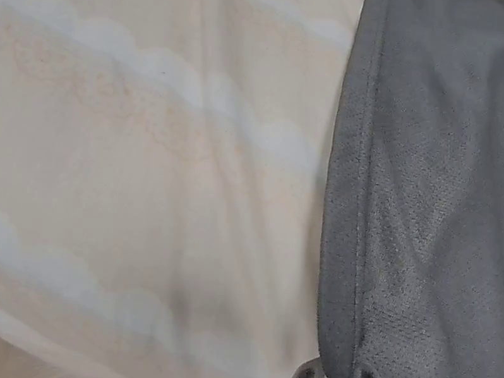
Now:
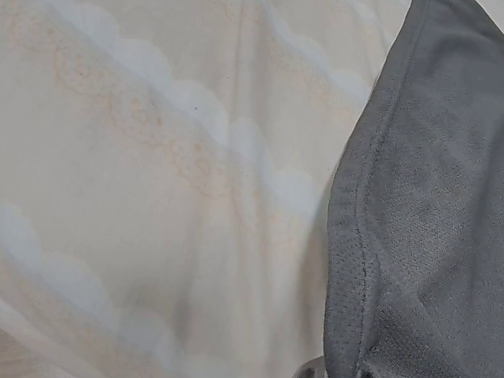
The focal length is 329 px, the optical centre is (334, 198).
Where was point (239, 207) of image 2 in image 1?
[224, 167]
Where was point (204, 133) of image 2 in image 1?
[177, 96]
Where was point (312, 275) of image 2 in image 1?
[315, 228]
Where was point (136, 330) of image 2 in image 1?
[131, 315]
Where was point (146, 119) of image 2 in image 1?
[114, 92]
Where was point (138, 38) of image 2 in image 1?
[96, 17]
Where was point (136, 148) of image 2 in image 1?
[106, 123]
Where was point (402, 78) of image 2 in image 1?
[383, 20]
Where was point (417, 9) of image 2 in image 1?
out of view
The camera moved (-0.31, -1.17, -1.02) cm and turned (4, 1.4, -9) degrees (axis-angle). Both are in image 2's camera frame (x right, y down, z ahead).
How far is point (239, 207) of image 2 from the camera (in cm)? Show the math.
In image 1: (224, 167)
Lens distortion: small
Without the rotation = (224, 167) rotated by (-4, -1.4, 9) degrees = (220, 172)
Disparity in y = 172 - 207 = -35 px
Pixels from centre = 172 - 198 = -26 px
Depth = (focal length · move down - pixels from centre · move ahead) / disparity = (329 · (-1.17) - (-26) · (-1.02)) / (-35) = (-384.93 - 26.52) / (-35) = -411.45 / (-35) = 11.8 cm
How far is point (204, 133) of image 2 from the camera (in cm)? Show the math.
In image 1: (177, 96)
Lens distortion: too large to triangulate
Depth ≈ 11.4 cm
